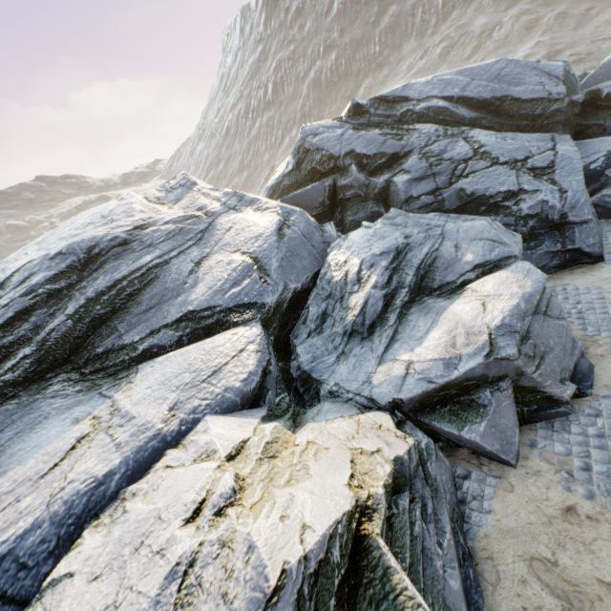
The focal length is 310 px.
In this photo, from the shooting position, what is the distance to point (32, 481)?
5172mm

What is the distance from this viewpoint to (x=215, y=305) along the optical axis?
25.4 feet

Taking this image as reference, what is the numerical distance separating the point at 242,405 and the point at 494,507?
4666 millimetres

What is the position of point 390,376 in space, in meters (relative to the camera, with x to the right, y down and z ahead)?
(1.79, 1.49, 6.41)

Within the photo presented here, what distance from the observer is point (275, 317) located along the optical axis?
7.76m

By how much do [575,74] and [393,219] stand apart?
48.0 ft

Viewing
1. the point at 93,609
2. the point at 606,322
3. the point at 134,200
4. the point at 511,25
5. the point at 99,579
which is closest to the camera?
the point at 93,609

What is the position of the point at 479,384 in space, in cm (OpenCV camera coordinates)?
(327, 148, 574)

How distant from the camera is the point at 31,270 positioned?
980cm

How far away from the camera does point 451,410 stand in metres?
5.80

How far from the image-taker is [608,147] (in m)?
11.6

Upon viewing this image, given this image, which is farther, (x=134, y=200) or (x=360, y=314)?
(x=134, y=200)

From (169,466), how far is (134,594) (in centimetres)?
159

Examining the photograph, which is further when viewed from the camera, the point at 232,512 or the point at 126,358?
the point at 126,358

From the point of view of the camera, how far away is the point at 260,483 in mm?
3699

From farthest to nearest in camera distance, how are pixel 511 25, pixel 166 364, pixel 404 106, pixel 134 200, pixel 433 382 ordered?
pixel 511 25 > pixel 404 106 > pixel 134 200 > pixel 166 364 > pixel 433 382

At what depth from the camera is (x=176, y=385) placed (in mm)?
5965

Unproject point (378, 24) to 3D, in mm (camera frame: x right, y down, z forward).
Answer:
(15868, -61086, 66375)

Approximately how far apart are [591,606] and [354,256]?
785 cm

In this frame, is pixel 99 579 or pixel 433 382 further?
pixel 433 382

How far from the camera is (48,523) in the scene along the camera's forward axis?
4500mm

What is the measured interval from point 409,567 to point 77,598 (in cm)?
365

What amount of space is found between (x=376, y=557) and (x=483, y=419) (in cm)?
345
